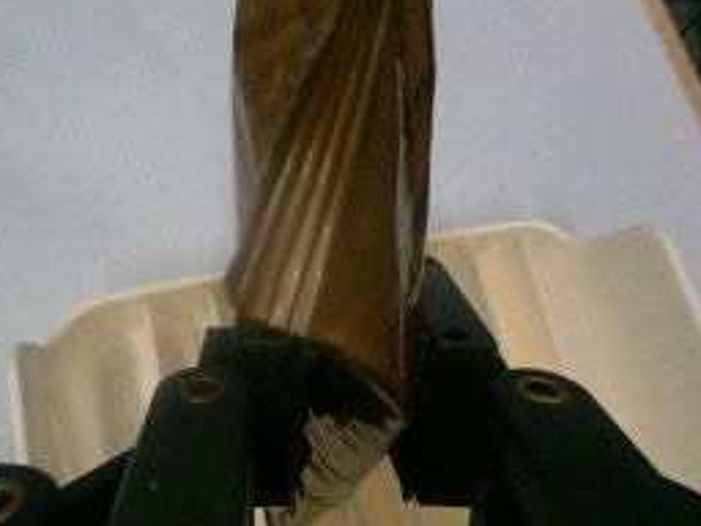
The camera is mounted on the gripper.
Question: From where this photo was taken, how far away is pixel [546, 313] (cm)? Round it. Digits only.
Answer: 25

Question: Please compute the straight-line distance between pixel [546, 313] and pixel [664, 258]. [cm] Round it. Digits only.
Answer: 5

Question: Say which is more distant from the camera: pixel [664, 258] or pixel [565, 489].
Answer: pixel [664, 258]

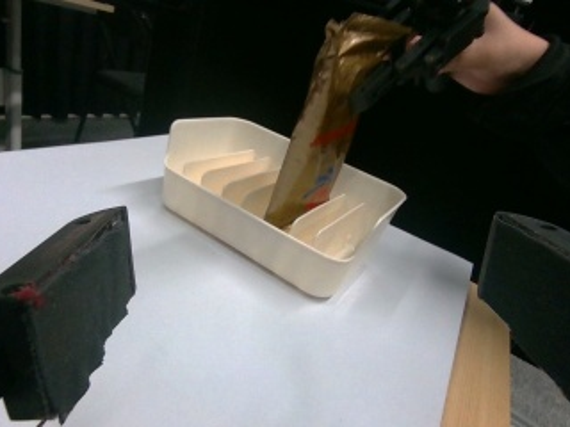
Question: From where this photo was taken, how far away is pixel [159, 96] (cm)? Round it. Digits only.
Answer: 158

Question: Please compute the straight-line distance between pixel [476, 91] and pixel [105, 146]. [cm] Round it. Digits only.
Answer: 46

Question: Say which is more distant from the camera: pixel [367, 56] or pixel [177, 362].
Answer: pixel [367, 56]

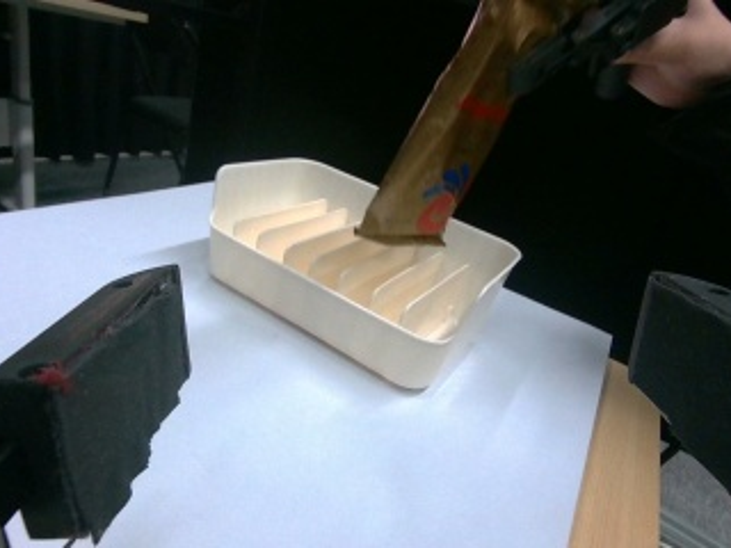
Question: From where this photo was taken, how far away is pixel [677, 286] (cm)? Round it. Digits only.
Answer: 9

Question: Please compute the straight-line distance between pixel [286, 129] and pixel [332, 373]. [cm] Round it. Digits only.
Answer: 119

Question: Say which is more distant from the camera: pixel [215, 389] or pixel [28, 202].
Answer: pixel [28, 202]

